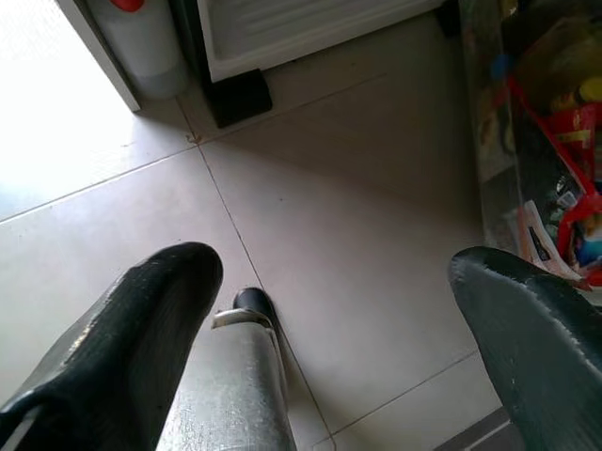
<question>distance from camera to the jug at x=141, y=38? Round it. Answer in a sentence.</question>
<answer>From the viewpoint of this photo, the jug at x=141, y=38 is 0.53 meters away.</answer>
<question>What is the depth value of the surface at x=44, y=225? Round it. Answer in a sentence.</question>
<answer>The distance between the lens and the surface at x=44, y=225 is 0.65 meters.</answer>
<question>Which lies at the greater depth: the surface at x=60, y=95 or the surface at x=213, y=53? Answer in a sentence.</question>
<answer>Depth comparison of the surface at x=60, y=95 and the surface at x=213, y=53: the farther is the surface at x=60, y=95.</answer>
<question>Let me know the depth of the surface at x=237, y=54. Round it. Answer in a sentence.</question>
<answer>The surface at x=237, y=54 appears at a camera distance of 0.62 meters.</answer>
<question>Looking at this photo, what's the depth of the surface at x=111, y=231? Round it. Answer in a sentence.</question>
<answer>The estimated depth of the surface at x=111, y=231 from the camera is 0.66 meters.</answer>
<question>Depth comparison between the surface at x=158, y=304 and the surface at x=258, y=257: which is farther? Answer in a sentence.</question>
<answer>Comparing the surface at x=258, y=257 and the surface at x=158, y=304, the more distant object is the surface at x=258, y=257.</answer>
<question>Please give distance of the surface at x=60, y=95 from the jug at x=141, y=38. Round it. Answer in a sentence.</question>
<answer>The actual distance between the surface at x=60, y=95 and the jug at x=141, y=38 is close to 0.26 meters.</answer>
